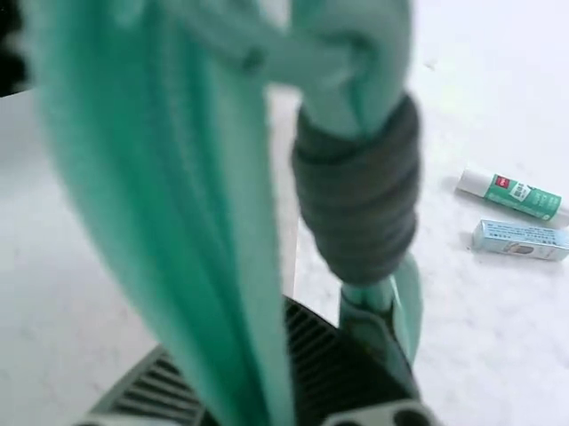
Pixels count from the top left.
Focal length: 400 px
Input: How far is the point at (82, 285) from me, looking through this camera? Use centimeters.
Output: Roughly 27.0 centimeters from the viewpoint.
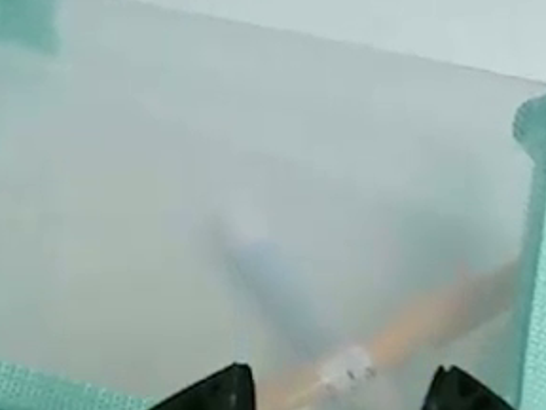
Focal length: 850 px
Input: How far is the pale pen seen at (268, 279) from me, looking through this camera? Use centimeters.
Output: Roughly 23.5 centimeters from the viewpoint.
